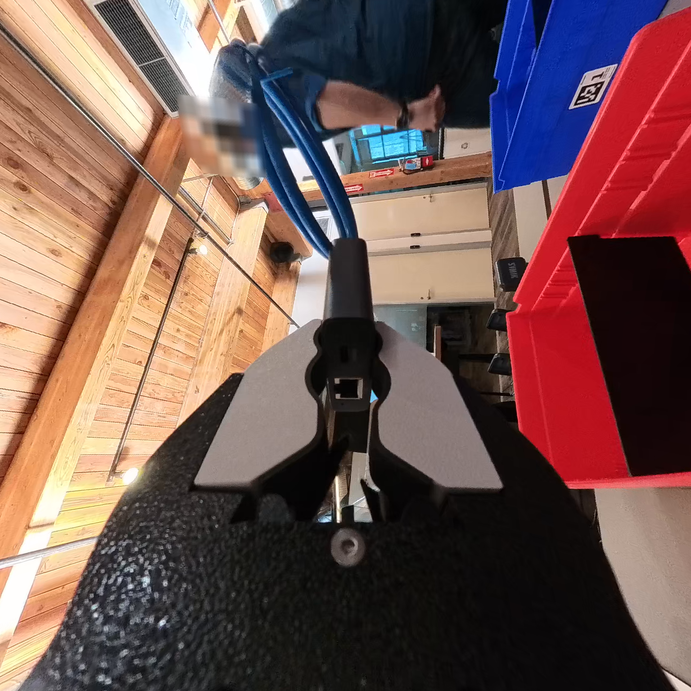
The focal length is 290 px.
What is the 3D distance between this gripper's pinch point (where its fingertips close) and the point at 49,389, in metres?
2.732

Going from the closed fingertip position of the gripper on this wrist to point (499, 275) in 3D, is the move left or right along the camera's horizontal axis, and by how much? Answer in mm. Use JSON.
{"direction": "right", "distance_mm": 262}

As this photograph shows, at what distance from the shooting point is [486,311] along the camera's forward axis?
13.468 feet

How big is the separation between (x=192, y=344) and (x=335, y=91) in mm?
3119

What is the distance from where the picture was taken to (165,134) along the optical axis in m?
2.714

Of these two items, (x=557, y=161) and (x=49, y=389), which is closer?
(x=557, y=161)

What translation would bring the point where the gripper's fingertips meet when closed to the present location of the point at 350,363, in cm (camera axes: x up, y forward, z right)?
(-1.6, -3.5, 0.1)

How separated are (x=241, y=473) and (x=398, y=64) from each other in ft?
2.987

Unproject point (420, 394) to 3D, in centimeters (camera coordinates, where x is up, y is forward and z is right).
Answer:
(-1.5, 8.7, 2.2)

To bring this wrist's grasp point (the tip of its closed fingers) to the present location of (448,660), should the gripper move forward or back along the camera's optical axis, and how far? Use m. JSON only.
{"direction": "back", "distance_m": 0.105}

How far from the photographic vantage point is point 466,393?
8.8 centimetres

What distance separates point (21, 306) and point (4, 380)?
480mm

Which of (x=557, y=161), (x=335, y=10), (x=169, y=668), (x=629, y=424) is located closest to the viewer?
(x=169, y=668)

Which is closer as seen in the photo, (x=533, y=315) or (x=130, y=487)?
(x=130, y=487)

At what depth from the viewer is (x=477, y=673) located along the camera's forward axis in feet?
0.123

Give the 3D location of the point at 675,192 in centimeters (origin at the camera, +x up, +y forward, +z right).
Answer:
(11.0, 20.9, 23.8)

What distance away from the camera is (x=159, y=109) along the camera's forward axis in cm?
281.7

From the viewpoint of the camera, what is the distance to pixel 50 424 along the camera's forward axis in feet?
6.106

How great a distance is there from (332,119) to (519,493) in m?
0.900

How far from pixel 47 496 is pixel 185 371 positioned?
1.566 metres

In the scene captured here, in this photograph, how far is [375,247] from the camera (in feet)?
15.700

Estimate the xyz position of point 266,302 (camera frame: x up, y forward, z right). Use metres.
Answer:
(0.701, 4.689, -1.278)

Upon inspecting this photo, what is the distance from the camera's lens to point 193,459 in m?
0.068

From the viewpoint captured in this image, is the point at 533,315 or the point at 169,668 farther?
the point at 533,315

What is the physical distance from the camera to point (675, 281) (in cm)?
22.1

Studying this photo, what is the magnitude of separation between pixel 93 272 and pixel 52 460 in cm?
138.8

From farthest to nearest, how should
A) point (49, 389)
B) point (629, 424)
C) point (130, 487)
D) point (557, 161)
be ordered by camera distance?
point (49, 389), point (557, 161), point (629, 424), point (130, 487)
